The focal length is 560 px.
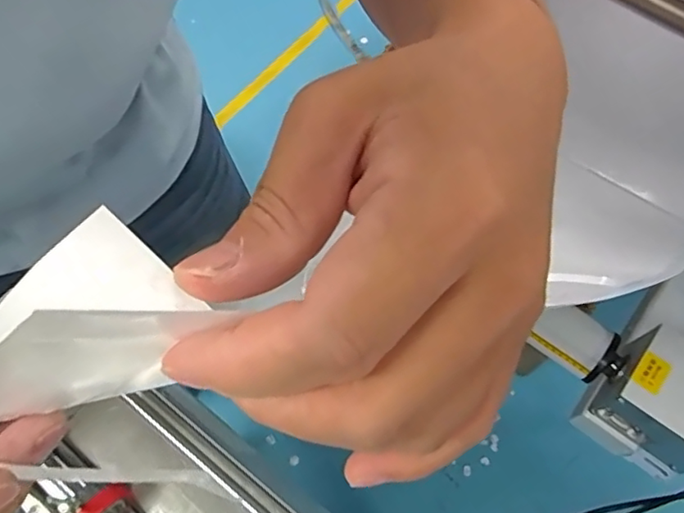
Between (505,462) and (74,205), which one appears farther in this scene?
(505,462)

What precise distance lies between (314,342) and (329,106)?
2.44 inches

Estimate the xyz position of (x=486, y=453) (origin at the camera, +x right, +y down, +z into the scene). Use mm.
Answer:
(295, 403, 1133)

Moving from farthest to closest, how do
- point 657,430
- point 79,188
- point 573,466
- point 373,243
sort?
point 573,466, point 657,430, point 79,188, point 373,243

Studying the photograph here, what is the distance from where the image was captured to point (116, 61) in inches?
11.94

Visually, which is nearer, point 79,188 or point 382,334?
point 382,334

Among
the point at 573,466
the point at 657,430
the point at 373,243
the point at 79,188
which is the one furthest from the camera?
the point at 573,466

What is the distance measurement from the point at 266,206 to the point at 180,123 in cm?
39.2

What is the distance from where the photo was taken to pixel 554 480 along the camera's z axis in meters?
1.07

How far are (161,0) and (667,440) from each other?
25.59 inches

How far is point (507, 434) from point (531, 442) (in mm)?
49

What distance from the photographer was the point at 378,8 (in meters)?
0.27

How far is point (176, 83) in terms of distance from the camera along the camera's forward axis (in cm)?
48.0

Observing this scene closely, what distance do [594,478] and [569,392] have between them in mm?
165

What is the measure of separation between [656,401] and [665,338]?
0.265 feet

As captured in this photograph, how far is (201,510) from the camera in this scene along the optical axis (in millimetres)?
437

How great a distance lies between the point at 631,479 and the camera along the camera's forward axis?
101.1 cm

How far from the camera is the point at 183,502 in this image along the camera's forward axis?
0.44m

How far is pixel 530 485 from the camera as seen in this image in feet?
3.57

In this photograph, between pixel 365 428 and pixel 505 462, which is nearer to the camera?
pixel 365 428

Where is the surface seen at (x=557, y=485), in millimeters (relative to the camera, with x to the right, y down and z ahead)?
(419, 446, 1067)

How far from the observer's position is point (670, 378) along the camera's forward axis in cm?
60.4

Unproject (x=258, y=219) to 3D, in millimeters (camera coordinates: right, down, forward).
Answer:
(-20, -9, 139)
